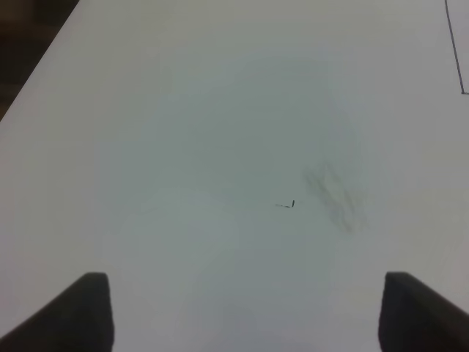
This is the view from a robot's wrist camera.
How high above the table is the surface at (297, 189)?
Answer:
0.0 centimeters
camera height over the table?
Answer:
35.4 centimeters
